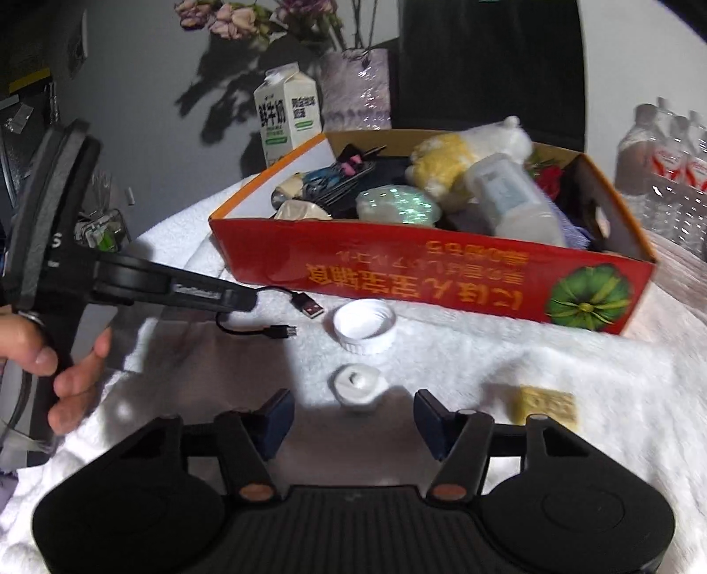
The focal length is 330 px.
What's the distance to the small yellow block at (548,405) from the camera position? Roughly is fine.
5 in
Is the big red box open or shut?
Open at the top
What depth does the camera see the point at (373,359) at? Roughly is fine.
8 in
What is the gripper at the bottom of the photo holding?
The gripper is not holding anything; its jaws are apart.
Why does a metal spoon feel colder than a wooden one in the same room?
Metal conducts heat away from your hand faster than wood does.
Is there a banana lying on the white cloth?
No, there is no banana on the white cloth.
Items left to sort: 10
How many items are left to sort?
10 items
